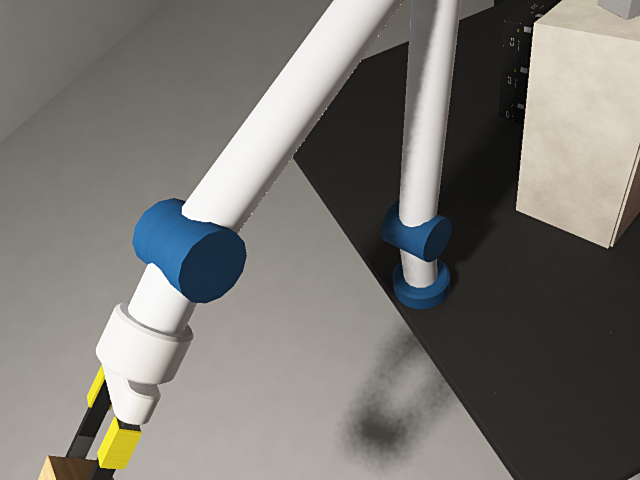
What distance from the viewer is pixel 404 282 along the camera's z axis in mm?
815

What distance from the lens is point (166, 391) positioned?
1532mm

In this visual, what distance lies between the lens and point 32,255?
2.12 m

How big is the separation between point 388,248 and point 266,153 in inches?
20.17

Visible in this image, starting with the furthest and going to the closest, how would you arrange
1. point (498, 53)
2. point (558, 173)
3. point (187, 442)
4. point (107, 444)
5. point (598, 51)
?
point (187, 442), point (498, 53), point (558, 173), point (598, 51), point (107, 444)

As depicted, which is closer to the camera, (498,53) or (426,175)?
(426,175)

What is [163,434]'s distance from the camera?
1.44 metres

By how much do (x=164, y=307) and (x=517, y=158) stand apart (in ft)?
2.65

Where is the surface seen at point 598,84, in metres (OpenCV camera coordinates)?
(0.363, -0.202, 0.663)

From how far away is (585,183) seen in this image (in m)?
0.77

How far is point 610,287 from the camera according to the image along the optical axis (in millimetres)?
773

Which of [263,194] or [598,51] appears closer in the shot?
[263,194]

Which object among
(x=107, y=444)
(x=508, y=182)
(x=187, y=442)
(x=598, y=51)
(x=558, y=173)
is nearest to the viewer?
(x=107, y=444)

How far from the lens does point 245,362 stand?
1.54 m

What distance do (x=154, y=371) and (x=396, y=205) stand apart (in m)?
0.43

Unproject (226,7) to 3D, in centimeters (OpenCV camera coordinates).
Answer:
(-65.7, -163.5, 357.8)

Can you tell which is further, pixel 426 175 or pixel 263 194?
pixel 426 175

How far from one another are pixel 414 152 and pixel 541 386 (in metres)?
0.36

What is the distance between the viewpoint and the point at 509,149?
1.03 m

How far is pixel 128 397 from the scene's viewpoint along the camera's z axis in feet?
1.36

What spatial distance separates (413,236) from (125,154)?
7.037ft

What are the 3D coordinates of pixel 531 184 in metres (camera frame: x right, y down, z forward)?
(0.355, -0.093, 0.853)

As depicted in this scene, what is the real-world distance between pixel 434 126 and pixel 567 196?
0.33 meters
